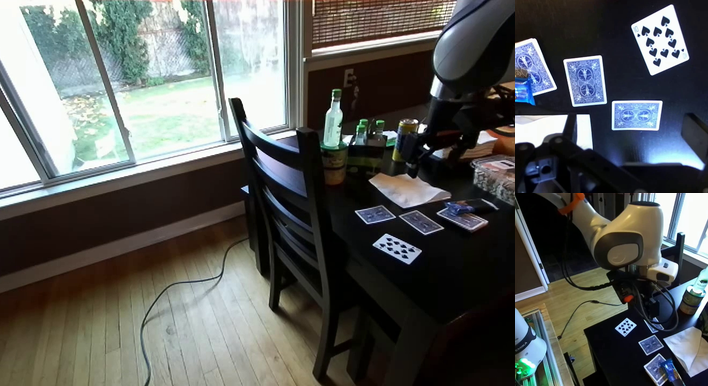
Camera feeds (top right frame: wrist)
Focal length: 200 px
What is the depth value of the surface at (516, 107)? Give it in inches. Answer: I'd estimate 14.4 inches.
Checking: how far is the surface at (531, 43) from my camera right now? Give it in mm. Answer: Its depth is about 302 millimeters.
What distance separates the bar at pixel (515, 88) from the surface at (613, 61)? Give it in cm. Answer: They're about 17.3 centimeters apart.
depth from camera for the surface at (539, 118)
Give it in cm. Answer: Estimated at 36.7 centimeters.
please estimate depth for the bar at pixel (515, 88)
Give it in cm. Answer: The camera is 32.4 centimeters from the bar at pixel (515, 88).
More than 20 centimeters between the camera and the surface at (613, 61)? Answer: yep
